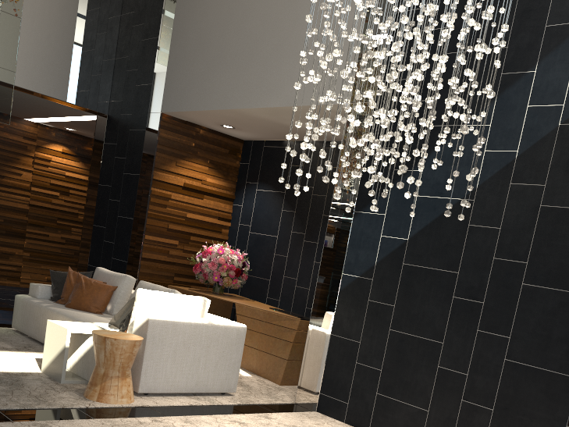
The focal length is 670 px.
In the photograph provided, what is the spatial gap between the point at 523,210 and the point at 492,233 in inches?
11.1

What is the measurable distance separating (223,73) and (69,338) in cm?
368

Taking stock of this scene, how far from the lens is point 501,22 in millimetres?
5396

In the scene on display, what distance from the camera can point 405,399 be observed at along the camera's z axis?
5.31m

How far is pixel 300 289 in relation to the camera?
834 cm

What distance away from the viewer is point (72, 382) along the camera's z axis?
5501 mm

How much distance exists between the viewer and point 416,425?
17.0 feet

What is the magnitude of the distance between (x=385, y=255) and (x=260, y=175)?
3792 millimetres

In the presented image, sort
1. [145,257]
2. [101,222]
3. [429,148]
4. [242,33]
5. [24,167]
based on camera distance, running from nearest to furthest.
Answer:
[429,148] → [242,33] → [145,257] → [101,222] → [24,167]

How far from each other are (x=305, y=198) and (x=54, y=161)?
5.78 meters

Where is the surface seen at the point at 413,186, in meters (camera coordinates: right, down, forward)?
(1.06, -0.21, 5.70)

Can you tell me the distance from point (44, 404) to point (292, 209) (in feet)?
15.1

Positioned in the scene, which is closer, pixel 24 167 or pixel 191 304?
pixel 191 304

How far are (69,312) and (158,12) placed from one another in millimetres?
4231

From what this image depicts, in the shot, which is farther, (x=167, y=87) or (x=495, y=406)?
(x=167, y=87)

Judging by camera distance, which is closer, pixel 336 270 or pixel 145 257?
pixel 336 270

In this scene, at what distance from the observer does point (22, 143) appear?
39.5 ft

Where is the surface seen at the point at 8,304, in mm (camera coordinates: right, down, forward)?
(-3901, 1281, 9681)

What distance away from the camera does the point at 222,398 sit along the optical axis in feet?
19.3

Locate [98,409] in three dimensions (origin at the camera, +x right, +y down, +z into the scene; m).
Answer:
(-1.39, 1.43, 4.87)

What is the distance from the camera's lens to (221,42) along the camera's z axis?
8090mm

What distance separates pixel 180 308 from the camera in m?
5.91

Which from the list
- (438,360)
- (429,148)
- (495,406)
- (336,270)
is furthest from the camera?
(336,270)
